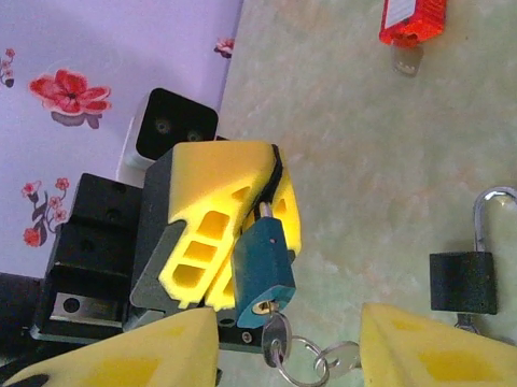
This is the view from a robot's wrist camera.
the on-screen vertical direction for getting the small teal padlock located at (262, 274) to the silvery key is down
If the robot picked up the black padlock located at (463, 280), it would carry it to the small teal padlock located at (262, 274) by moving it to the left in the frame.
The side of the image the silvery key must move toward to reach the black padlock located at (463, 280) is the right.
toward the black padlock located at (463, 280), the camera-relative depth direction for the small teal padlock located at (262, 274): farther
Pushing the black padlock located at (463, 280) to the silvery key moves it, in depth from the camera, closer
